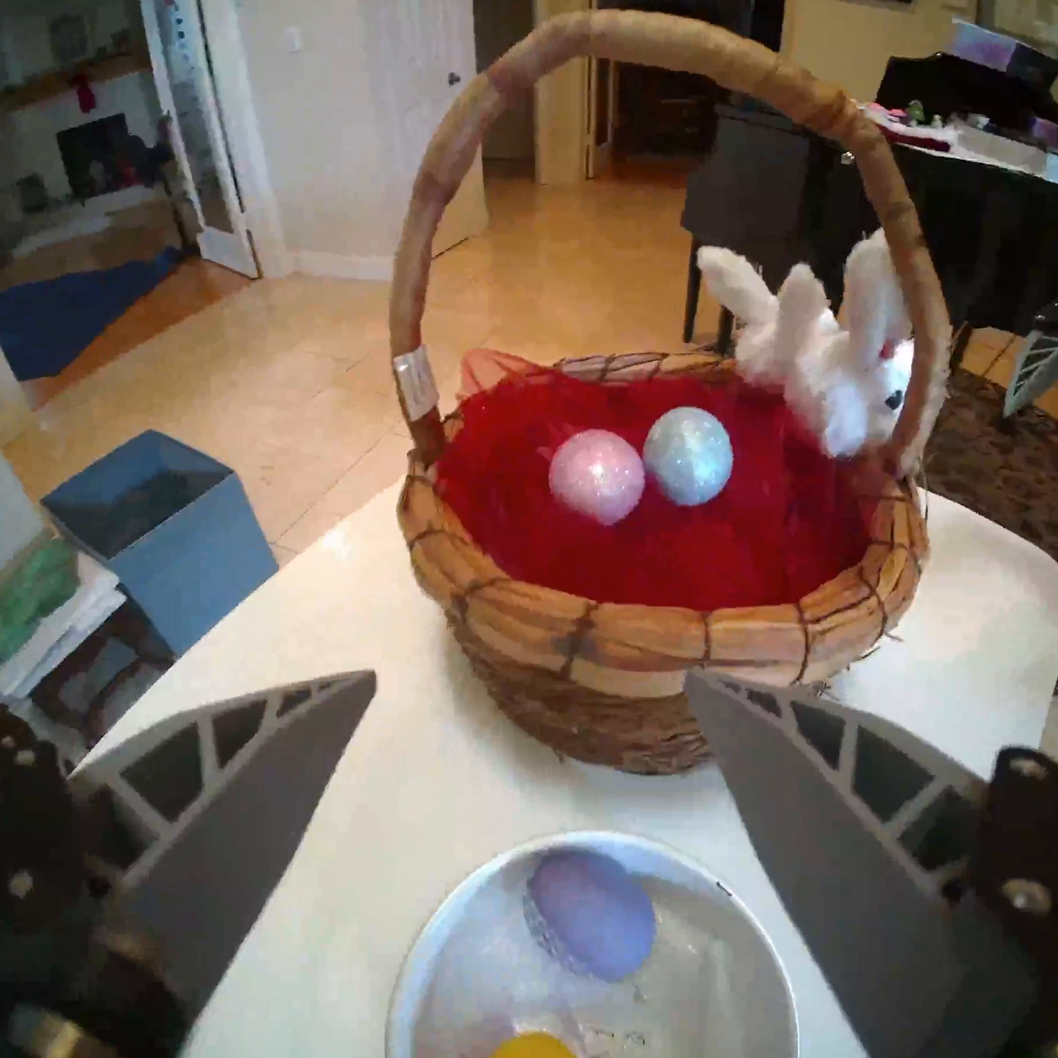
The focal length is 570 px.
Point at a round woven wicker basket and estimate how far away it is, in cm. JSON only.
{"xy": [584, 673], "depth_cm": 19.3}
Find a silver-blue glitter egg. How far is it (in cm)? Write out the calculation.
Pixel: (688, 450)
Endpoints: (661, 417), (719, 493)
Apparent size = √((719 − 661)² + (493 − 417)²) = 96 px
Physical size ≈ 4.3 cm
Distance from the camera = focal length × physical size / apparent size = 570 × 4.3 / 96 = 25.5 cm
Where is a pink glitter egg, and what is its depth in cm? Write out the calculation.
Pixel: (594, 470)
Endpoints: (555, 453), (641, 494)
Apparent size = √((641 − 555)² + (494 − 453)²) = 95 px
Physical size ≈ 3.9 cm
Distance from the camera = focal length × physical size / apparent size = 570 × 3.9 / 95 = 23.4 cm
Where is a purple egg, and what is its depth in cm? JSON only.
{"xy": [589, 911], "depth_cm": 18.8}
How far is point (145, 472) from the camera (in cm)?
135.8
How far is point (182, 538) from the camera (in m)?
1.12
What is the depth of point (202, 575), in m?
1.20
